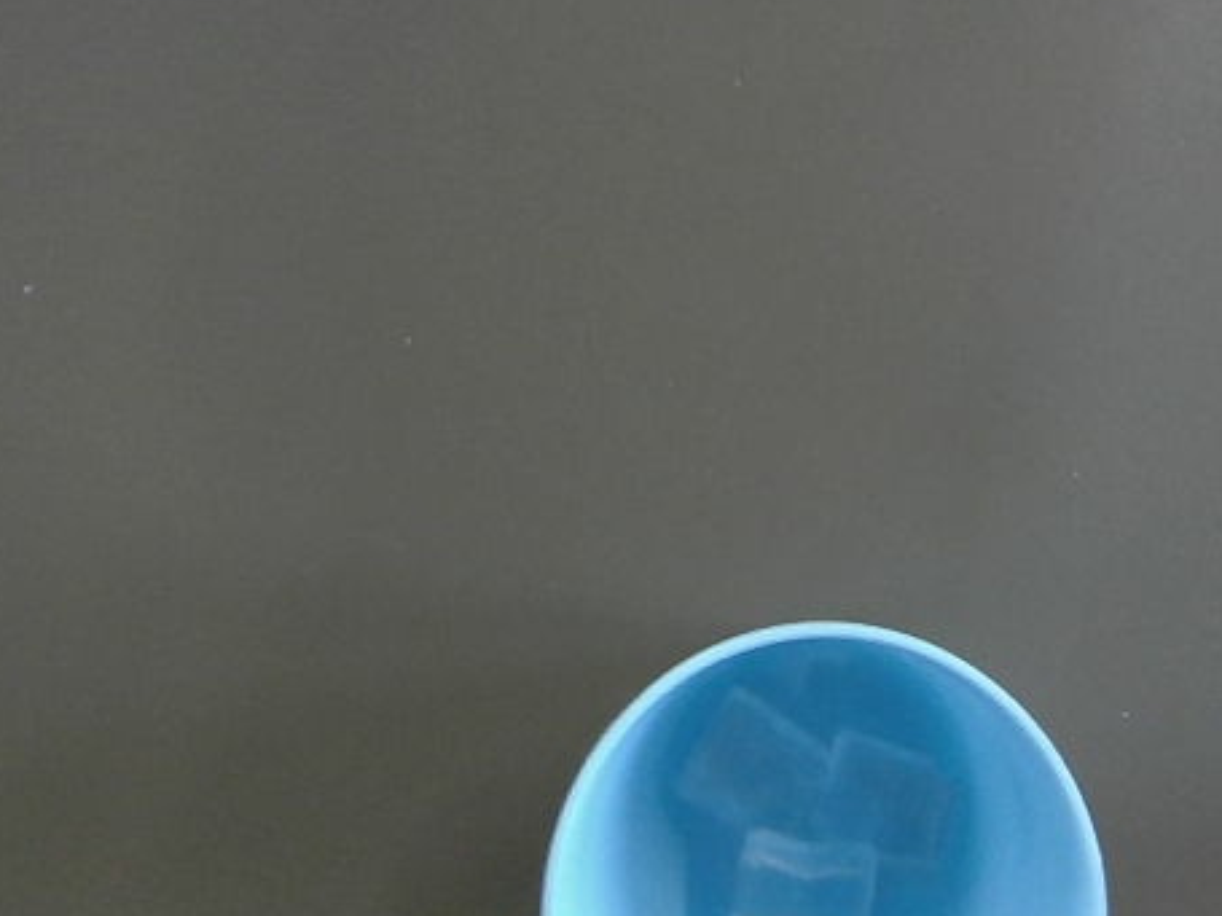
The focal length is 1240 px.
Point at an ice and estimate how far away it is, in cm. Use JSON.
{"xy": [804, 893], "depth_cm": 23.8}
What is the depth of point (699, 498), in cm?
26.0
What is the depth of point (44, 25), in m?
0.278
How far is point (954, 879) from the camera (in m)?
0.225
